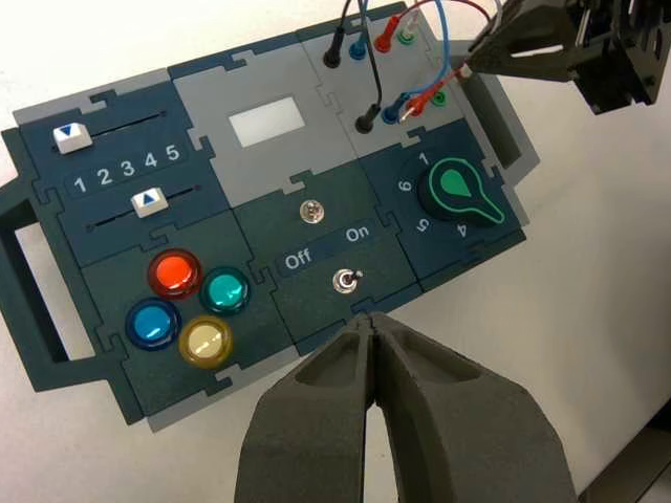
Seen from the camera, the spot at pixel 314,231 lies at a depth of 31.6 cm.
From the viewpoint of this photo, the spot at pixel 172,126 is 30.6 cm away.
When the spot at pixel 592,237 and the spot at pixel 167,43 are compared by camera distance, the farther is the spot at pixel 592,237.
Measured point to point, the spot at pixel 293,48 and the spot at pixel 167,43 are 14.0 cm apart.
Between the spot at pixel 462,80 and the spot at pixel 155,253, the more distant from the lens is the spot at pixel 462,80.
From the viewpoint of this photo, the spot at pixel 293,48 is 33.8 cm away.
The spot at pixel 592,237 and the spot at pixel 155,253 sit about 42.9 cm from each other.
